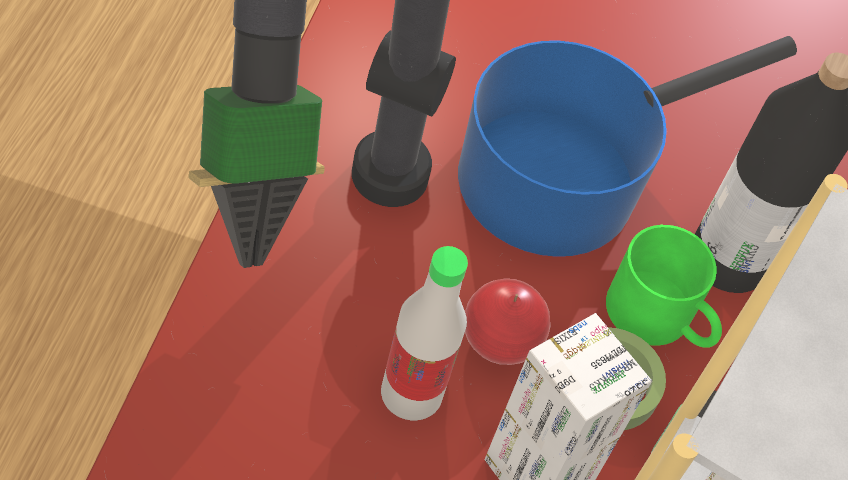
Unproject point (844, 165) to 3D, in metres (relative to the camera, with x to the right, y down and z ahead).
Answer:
(0.477, -0.085, 1.600)

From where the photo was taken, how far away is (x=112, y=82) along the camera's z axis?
2724mm

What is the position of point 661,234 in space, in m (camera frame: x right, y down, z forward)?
(0.238, -0.006, 1.415)

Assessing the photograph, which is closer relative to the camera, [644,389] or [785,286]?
[785,286]

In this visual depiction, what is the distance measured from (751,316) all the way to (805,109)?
57.6cm

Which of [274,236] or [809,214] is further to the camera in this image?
[274,236]

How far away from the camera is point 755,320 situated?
2.454 ft

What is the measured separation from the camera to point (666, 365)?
4.644 ft

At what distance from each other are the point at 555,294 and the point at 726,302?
18.2 cm

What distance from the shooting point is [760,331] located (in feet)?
1.980

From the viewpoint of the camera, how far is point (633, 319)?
55.22 inches

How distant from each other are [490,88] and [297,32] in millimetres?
569

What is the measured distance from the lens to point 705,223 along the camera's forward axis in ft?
4.764

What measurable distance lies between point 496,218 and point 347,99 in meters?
0.228

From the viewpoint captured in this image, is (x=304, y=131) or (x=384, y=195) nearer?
(x=304, y=131)

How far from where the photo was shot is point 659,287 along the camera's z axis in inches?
57.60

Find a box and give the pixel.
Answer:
(568, 406)

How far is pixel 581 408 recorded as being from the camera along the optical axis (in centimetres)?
113.3
